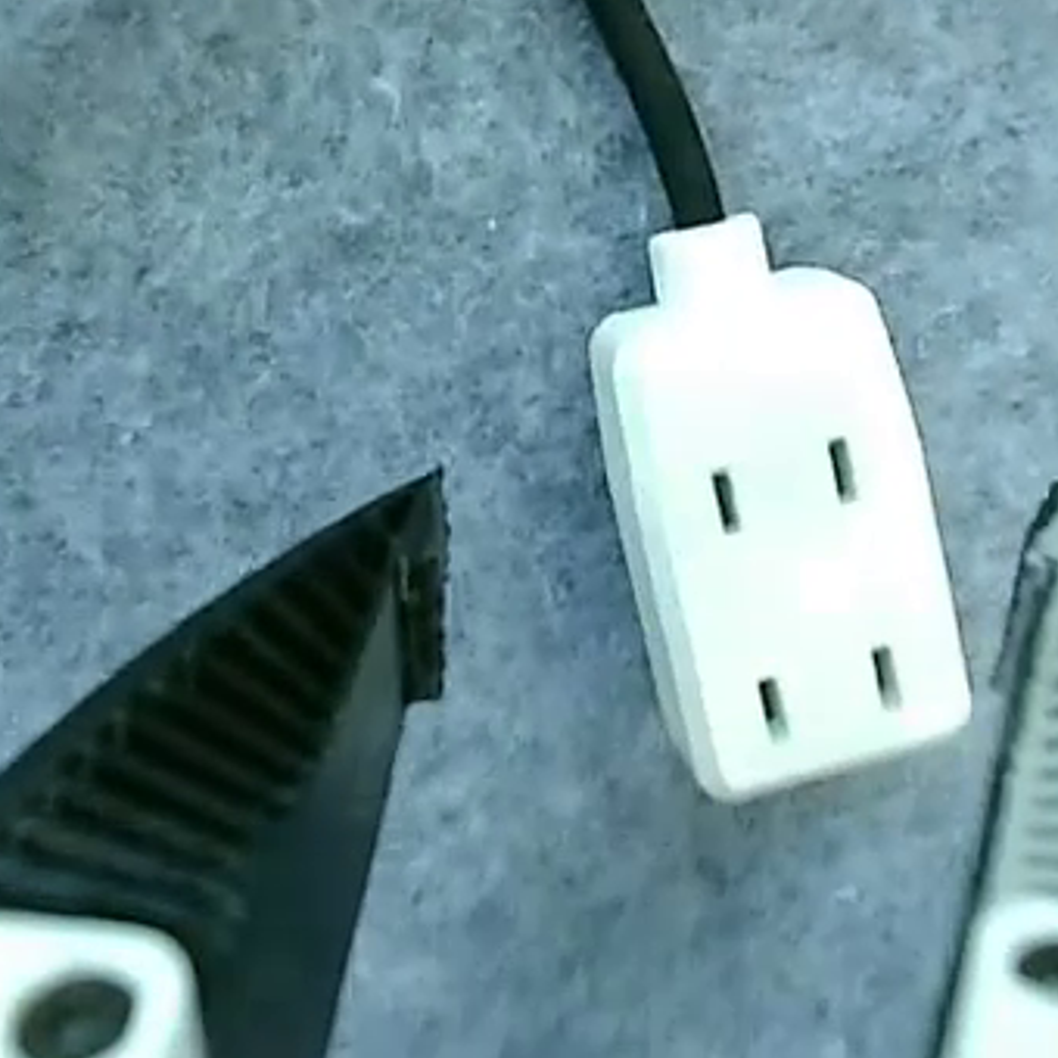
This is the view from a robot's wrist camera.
the white outlet socket measured width (inches) = 1.3
approx. length of the white outlet socket (inches) = 2.3
